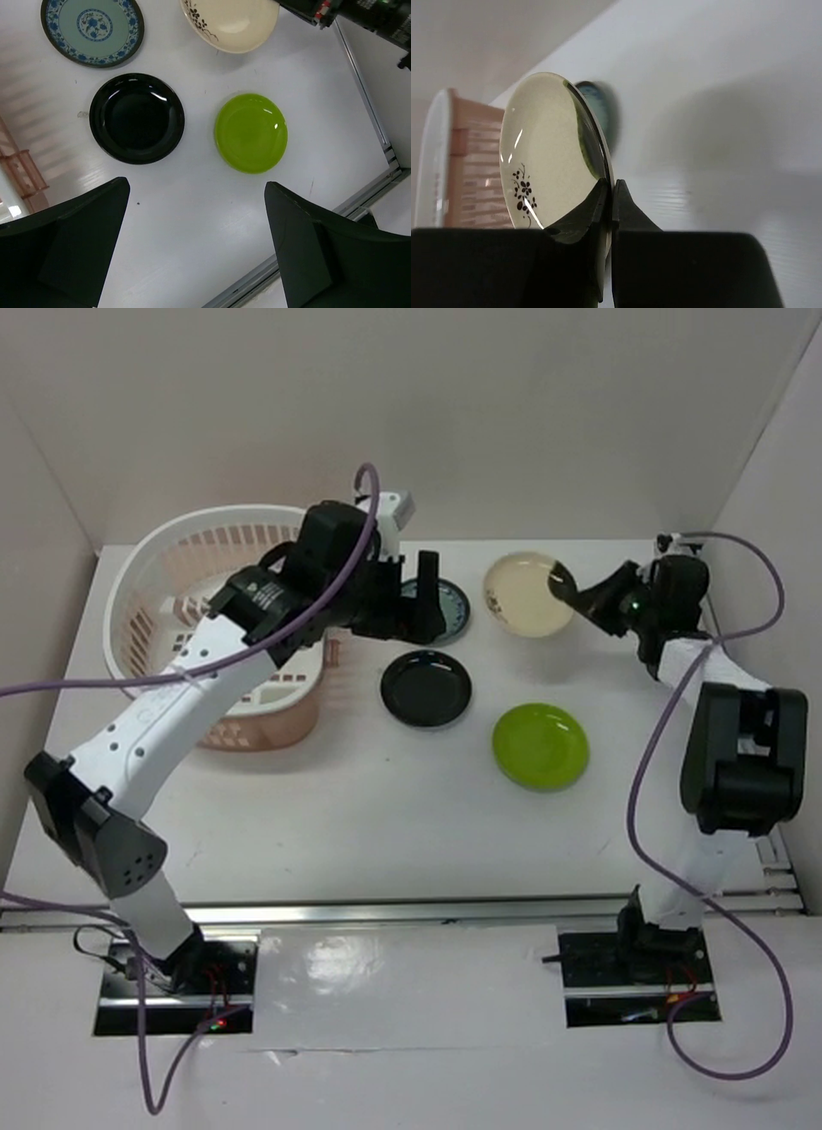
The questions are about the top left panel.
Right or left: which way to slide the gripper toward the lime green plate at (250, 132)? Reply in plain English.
To bring the tool in line with the lime green plate at (250, 132), nudge it right.
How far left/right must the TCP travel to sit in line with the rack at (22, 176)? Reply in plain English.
Taken left-right from the claw, the rack at (22, 176) is located 17.5 centimetres left.
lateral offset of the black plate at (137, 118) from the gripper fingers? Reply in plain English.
The left/right displacement of the black plate at (137, 118) relative to the tool tip is 10.9 centimetres left.
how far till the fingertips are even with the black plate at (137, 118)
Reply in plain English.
In the gripper's forward direction, the gap from the tips to the black plate at (137, 118) measures 23.1 centimetres.
